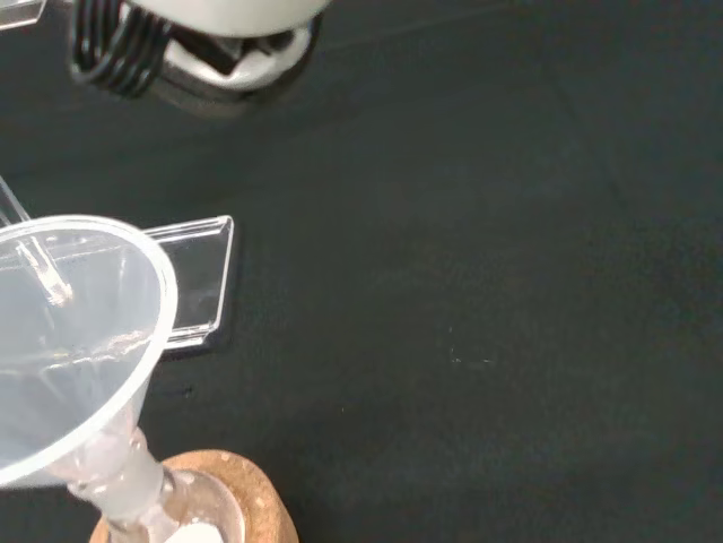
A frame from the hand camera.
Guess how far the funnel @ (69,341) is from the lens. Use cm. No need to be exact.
22

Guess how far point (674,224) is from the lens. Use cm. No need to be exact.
37

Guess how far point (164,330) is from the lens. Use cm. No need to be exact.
18

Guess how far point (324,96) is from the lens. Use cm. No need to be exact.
54

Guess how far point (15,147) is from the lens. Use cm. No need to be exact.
58

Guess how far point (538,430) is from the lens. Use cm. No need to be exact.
30

